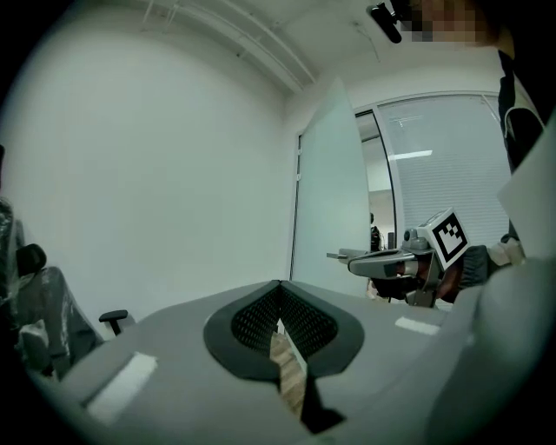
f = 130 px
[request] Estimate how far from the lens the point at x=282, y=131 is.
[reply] ~157.2 centimeters
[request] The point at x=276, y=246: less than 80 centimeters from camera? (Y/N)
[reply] N
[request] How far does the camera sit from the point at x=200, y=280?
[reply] ~81.5 centimeters
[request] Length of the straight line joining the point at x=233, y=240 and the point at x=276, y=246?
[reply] ~47.0 centimeters
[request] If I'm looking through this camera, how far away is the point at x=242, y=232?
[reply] ~110.2 centimeters
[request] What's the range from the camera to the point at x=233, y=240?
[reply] ~103.2 centimeters
